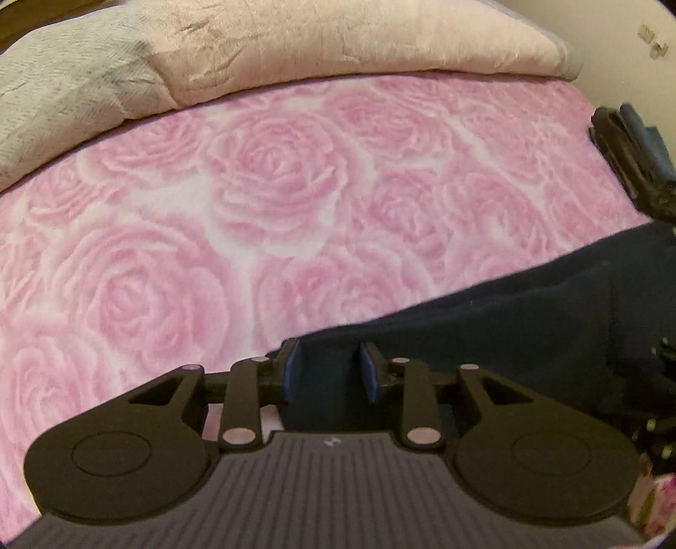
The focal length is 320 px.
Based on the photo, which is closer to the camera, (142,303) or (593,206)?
(142,303)

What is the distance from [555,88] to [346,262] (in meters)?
0.799

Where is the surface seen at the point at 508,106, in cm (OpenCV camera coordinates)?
(28.0, -26.4, 40.4)

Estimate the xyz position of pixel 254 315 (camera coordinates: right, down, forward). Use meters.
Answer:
(-0.049, 0.029, 0.185)

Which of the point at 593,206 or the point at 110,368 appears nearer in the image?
the point at 110,368

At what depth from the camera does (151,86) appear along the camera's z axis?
0.666 ft

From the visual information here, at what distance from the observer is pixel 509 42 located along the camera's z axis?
0.386 meters

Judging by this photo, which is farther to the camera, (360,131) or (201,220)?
(360,131)

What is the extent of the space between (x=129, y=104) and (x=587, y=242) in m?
0.497

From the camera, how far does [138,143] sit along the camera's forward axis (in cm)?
22.8

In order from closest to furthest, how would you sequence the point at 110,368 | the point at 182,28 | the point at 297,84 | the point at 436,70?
the point at 110,368 < the point at 182,28 < the point at 297,84 < the point at 436,70

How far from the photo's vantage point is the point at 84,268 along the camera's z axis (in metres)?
0.172

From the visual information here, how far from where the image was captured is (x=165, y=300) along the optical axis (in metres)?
0.177

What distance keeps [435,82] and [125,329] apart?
446 mm

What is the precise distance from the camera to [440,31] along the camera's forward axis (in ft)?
1.021

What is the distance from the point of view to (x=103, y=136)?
0.219 m

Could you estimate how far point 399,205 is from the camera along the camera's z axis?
0.815ft

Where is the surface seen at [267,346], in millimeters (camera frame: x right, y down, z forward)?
(-40, 46, 178)

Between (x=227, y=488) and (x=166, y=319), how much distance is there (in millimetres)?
155

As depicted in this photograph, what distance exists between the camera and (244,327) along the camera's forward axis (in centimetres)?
18.0

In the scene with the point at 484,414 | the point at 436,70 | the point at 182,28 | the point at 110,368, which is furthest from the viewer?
the point at 436,70

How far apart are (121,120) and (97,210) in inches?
3.56

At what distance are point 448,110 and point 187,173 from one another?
310mm
